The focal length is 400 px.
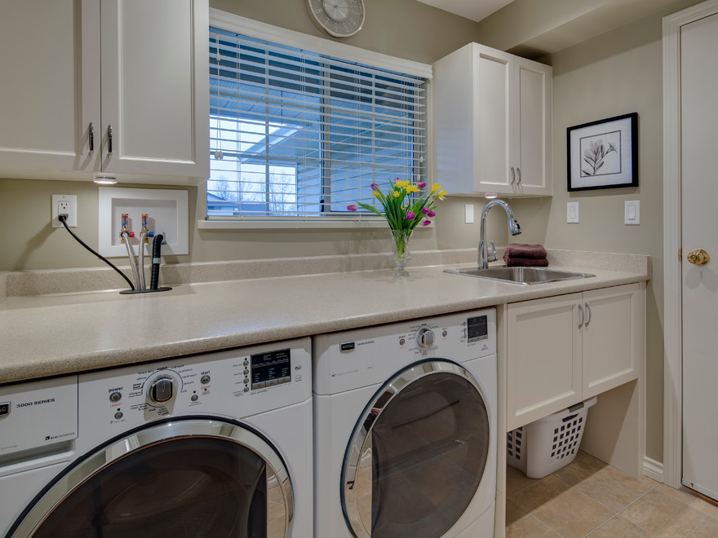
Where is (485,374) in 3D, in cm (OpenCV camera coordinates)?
(44, 37, 140)

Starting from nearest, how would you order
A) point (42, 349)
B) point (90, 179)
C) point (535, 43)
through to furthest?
point (42, 349)
point (90, 179)
point (535, 43)

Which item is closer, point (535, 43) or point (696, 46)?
point (696, 46)

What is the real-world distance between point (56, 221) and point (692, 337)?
2.67 m

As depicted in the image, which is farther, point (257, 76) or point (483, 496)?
point (257, 76)

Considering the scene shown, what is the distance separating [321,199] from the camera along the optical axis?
81.7 inches

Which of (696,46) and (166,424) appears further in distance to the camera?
(696,46)

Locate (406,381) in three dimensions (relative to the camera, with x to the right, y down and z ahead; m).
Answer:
(0.14, 0.34, 1.20)

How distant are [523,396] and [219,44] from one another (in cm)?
193

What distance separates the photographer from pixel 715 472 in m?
1.74

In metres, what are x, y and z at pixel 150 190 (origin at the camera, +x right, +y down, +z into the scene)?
(-0.82, -0.31, 1.62)

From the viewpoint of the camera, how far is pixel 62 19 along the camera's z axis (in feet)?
3.91

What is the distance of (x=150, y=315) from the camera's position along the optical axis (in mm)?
1159

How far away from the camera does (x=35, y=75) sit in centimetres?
117

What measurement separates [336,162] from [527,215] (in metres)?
1.31

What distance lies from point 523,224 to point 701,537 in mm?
1734

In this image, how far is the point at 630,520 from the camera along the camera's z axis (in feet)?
5.44

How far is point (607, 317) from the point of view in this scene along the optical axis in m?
1.81

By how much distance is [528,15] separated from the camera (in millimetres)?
2168

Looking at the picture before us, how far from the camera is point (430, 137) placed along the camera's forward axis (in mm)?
2351

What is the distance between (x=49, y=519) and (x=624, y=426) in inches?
92.0

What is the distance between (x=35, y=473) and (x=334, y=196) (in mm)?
1593

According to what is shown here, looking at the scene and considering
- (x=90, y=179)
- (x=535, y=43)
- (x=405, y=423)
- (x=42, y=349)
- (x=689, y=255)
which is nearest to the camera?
(x=42, y=349)
